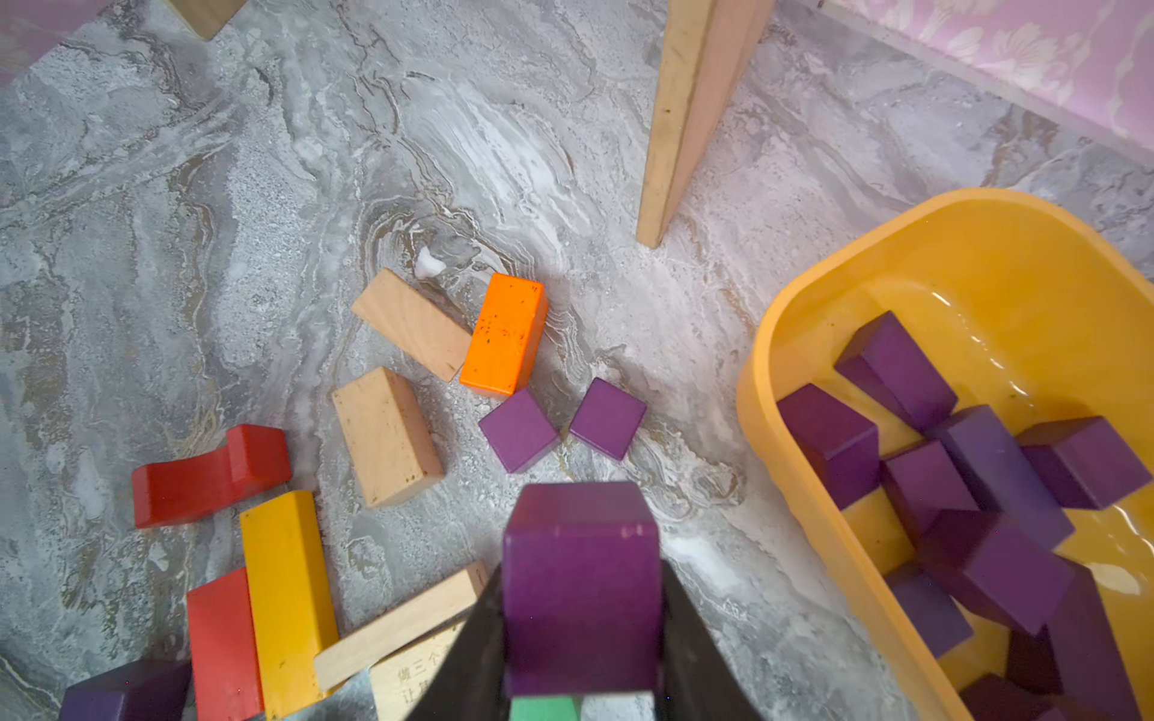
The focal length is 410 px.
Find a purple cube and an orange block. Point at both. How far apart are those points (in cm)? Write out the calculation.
Purple cube: pixel (583, 559), depth ≈ 7.4 cm
Orange block: pixel (511, 324), depth ≈ 21.2 cm
Gap in the image plane ≈ 6.1 cm
Depth gap = 21.2 - 7.4 = 13.8 cm
Distance = √(gap in the image plane² + depth gap²) = √(6.1² + 13.8²) = 15.1 cm
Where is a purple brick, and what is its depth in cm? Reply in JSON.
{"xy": [835, 434], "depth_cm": 18.8}
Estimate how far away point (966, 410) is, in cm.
19.9
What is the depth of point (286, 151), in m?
0.29
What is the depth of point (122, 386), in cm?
24.6
